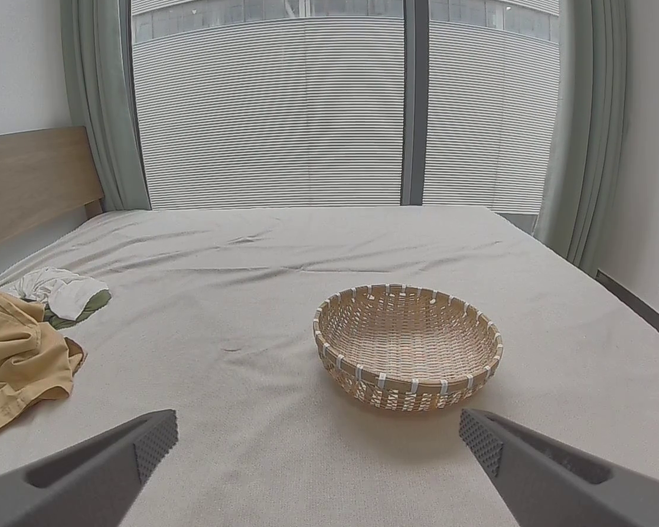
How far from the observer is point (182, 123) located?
1.347 meters

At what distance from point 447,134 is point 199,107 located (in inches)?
46.37

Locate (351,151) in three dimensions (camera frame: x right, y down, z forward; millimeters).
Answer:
(105, -534, 1416)

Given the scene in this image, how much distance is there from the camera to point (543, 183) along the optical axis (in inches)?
52.06

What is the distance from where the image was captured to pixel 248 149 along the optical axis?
1404mm

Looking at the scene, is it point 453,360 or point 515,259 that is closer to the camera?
point 453,360

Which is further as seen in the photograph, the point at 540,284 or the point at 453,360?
the point at 540,284

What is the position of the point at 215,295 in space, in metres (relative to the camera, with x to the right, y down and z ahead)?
(-0.258, 0.073, 0.670)

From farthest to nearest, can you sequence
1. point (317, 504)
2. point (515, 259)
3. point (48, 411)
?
point (515, 259) > point (48, 411) > point (317, 504)

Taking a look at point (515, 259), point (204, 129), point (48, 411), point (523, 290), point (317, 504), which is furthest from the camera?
point (204, 129)

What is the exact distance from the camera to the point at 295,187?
147.5 cm

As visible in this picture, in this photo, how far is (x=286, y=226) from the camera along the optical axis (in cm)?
111.2

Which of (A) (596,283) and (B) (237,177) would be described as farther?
(B) (237,177)

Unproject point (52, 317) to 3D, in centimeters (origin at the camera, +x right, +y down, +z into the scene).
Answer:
(-63.1, 12.6, 54.1)

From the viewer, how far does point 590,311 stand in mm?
566

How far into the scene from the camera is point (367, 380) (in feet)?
1.117

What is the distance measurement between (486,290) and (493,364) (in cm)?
37.5

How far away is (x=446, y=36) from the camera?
1.102 metres

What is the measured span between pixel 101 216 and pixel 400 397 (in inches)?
64.16

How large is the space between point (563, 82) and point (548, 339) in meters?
1.273

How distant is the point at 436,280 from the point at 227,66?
1319 millimetres

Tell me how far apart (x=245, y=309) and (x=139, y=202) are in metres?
1.199

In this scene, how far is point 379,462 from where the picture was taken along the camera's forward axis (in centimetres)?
31.5
